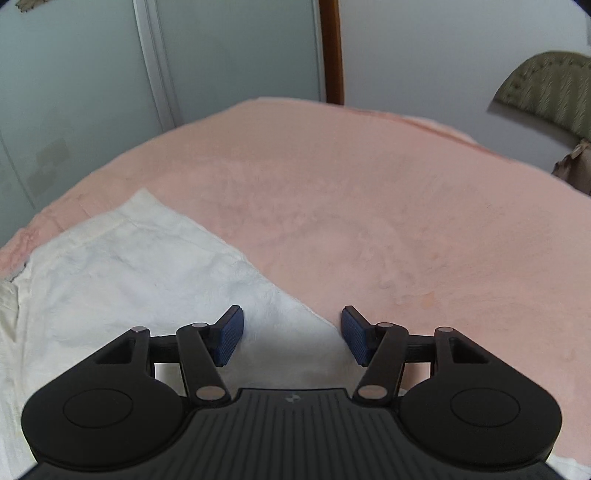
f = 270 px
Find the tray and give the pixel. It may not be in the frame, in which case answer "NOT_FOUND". NOT_FOUND
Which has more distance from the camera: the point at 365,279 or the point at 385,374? the point at 365,279
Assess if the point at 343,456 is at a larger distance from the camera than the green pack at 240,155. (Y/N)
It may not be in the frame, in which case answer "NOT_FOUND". NOT_FOUND
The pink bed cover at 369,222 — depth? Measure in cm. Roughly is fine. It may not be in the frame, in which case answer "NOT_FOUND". 21 cm
